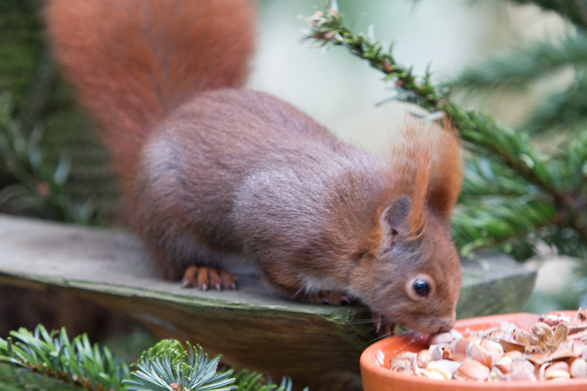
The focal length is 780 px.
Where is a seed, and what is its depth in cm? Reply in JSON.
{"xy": [473, 370], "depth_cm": 42.4}
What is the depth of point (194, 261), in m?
0.616
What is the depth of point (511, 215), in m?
0.594
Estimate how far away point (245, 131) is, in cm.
57.6
